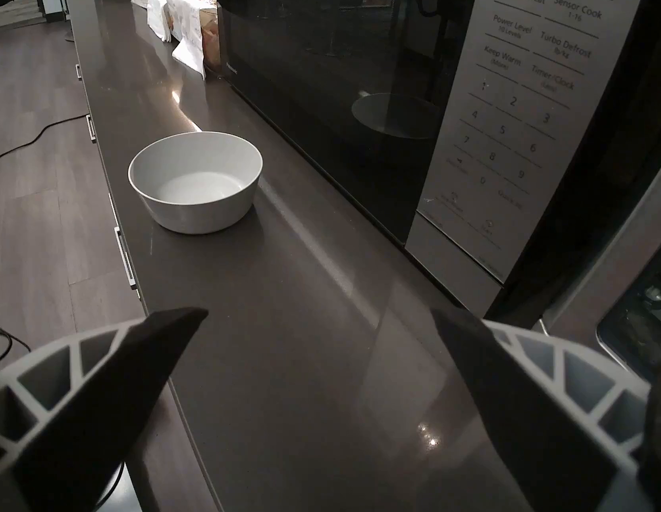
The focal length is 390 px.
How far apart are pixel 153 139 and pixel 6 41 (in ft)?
15.65

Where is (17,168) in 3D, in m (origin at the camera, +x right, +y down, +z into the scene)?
(-1.660, -0.434, 1.788)

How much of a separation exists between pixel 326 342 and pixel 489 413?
19.1 cm

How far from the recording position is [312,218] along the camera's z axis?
14.34 inches

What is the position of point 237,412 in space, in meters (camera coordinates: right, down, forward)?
(-0.056, 0.096, 0.236)

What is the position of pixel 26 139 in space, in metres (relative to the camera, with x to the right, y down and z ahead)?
(-1.797, -0.658, 1.979)

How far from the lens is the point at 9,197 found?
163.3 cm

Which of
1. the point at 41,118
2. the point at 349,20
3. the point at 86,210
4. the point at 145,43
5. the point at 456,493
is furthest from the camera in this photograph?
the point at 41,118

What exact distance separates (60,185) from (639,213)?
2.15 m

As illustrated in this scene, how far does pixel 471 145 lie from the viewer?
23.0cm

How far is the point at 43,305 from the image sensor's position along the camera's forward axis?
4.127 feet

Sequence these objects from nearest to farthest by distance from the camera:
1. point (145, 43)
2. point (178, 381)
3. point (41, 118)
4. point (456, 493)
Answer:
point (456, 493) < point (178, 381) < point (145, 43) < point (41, 118)

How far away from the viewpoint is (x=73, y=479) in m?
0.06

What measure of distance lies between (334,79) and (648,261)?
267 millimetres

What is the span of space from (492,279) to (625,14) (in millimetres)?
168

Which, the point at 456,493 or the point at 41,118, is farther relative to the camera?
the point at 41,118

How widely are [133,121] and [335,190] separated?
291mm

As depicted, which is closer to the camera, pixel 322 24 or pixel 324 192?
pixel 322 24

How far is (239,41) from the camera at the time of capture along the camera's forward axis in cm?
45.8

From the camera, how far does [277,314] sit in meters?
0.29

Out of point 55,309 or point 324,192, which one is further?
point 55,309

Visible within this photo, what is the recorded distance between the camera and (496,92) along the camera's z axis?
20.2cm

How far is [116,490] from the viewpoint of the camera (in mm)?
827
